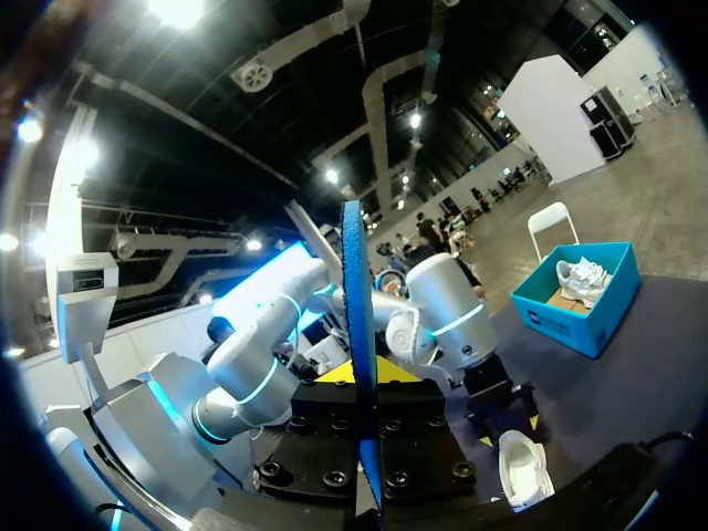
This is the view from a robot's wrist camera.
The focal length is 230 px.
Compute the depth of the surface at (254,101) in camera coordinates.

Approximately 123.0 inches.

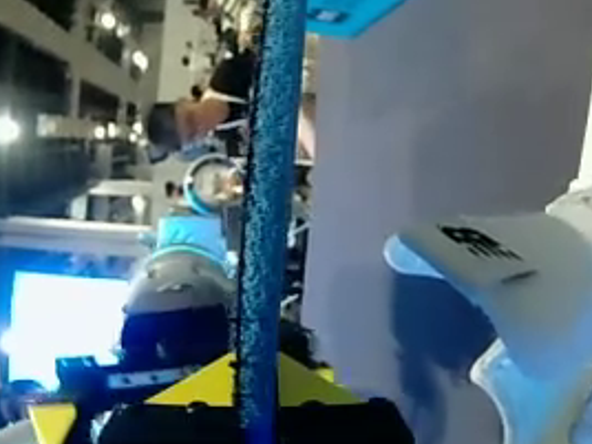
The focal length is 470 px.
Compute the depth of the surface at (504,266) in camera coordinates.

Approximately 4.4 inches.

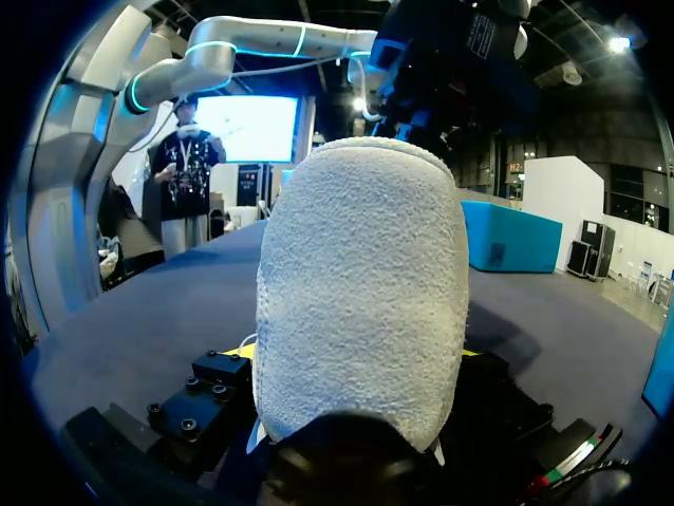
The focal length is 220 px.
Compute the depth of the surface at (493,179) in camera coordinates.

Approximately 195.0 inches.

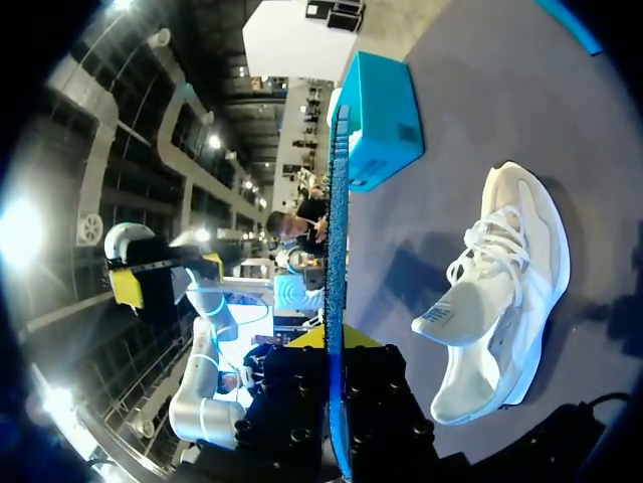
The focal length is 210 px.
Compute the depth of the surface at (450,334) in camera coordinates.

Approximately 4.6 inches.

